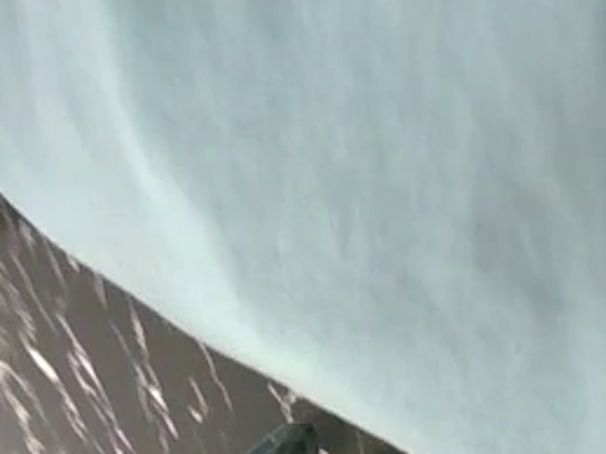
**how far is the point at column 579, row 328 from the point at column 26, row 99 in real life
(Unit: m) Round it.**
0.21 meters

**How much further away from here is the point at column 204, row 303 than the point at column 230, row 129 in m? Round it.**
0.04 meters

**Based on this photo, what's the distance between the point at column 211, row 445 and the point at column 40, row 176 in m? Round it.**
0.14 meters

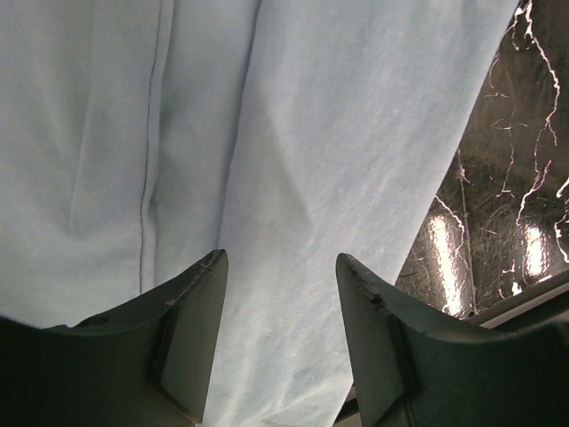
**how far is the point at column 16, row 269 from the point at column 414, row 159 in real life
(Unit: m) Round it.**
0.20 meters

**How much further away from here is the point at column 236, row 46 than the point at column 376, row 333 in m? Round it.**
0.05 meters

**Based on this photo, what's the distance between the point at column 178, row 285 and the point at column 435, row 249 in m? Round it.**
0.16 meters

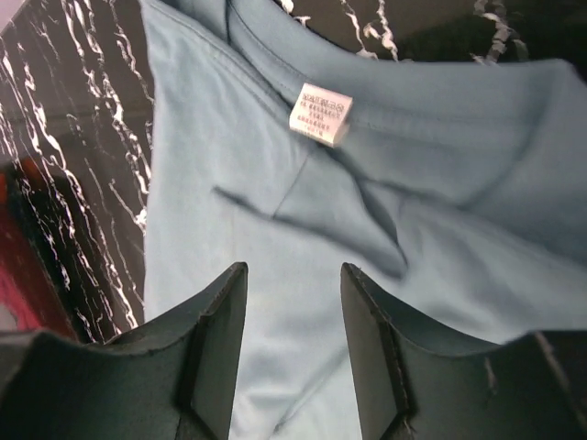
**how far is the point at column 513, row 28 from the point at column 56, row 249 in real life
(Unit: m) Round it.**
0.53 meters

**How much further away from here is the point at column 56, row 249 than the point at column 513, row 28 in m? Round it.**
0.35 meters

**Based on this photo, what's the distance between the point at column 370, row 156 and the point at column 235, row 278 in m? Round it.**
0.08 meters

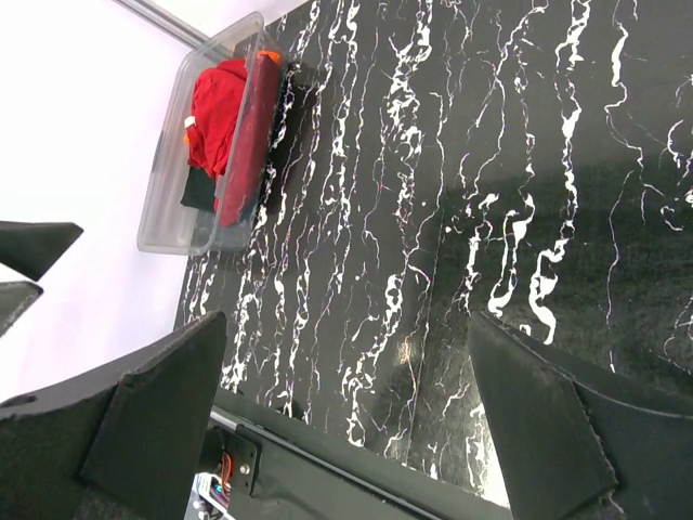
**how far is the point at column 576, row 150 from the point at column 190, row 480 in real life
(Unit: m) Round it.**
0.41 meters

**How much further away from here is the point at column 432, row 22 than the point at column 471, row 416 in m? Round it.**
0.14 meters

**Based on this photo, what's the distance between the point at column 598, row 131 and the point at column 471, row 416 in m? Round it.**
0.29 meters

